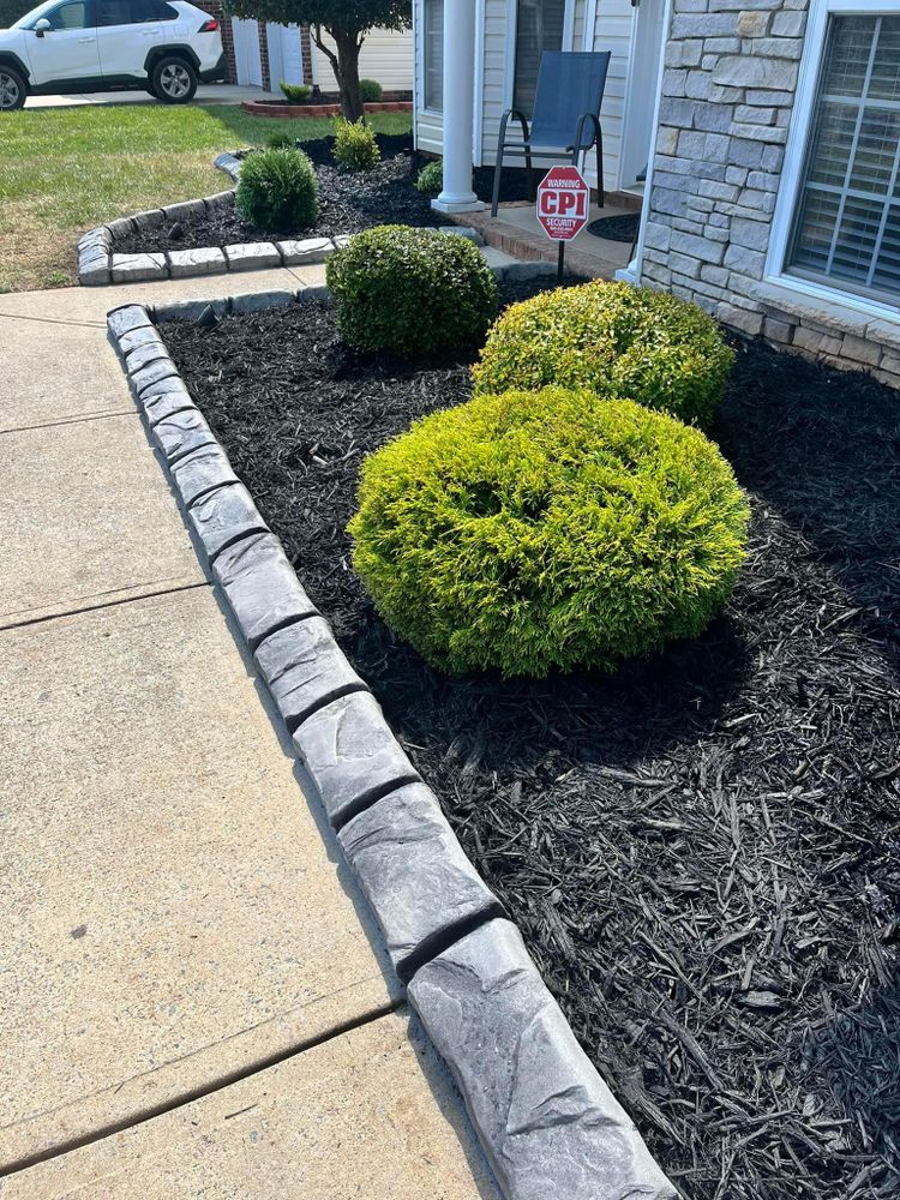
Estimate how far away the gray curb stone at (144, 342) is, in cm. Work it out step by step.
Opposite edges: (116, 349), (167, 349)
Physical size ≈ 30.1 cm
Size in pixels = 167 - 116 = 51 px
Focal length ≈ 910 px
Distance from the camera = focal length · physical size / size in pixels = 910 · 30.1 / 51 = 537.1 cm
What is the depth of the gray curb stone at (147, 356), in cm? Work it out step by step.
Opposite edges: (126, 366), (165, 348)
Physical size ≈ 24.8 cm
Size in pixels = √((165 - 126)² + (366 - 348)²) = 43 px
Distance from the camera = focal length · physical size / size in pixels = 910 · 24.8 / 43 = 524.8 cm
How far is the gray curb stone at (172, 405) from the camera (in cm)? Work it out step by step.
Opposite edges: (143, 412), (188, 391)
Physical size ≈ 24.6 cm
Size in pixels = √((188 - 143)² + (412 - 391)²) = 50 px
Distance from the camera = focal length · physical size / size in pixels = 910 · 24.6 / 50 = 447.7 cm
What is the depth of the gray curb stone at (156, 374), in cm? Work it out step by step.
Opposite edges: (130, 385), (174, 364)
Physical size ≈ 26.0 cm
Size in pixels = √((174 - 130)² + (385 - 364)²) = 49 px
Distance from the camera = focal length · physical size / size in pixels = 910 · 26.0 / 49 = 482.9 cm
